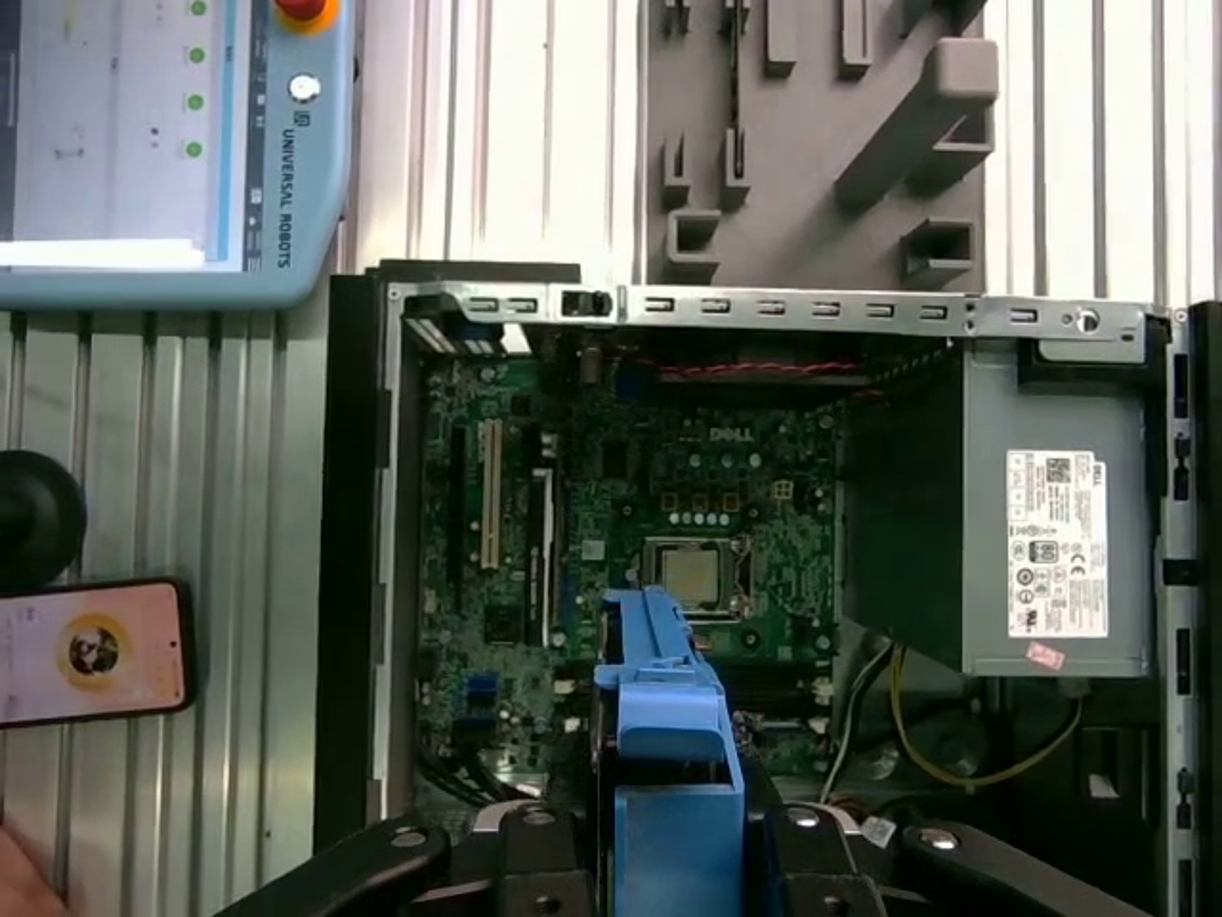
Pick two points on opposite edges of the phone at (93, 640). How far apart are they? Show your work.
Physical size: about 7.8 cm
Opposite edges: (88, 585), (100, 718)
Size in pixels = sqrt((100 - 88)^2 + (718 - 585)^2) = 134 px
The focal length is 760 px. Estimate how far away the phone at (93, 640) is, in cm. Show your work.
Distance = focal length * physical size / size in pixels = 760 * 7.8 / 134 = 44.2 cm
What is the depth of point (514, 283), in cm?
29.5
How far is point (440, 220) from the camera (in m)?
0.463
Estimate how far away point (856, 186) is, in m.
0.447
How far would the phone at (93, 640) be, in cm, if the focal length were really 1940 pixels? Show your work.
Distance = focal length * physical size / size in pixels = 1940 * 7.8 / 134 = 112.9 cm
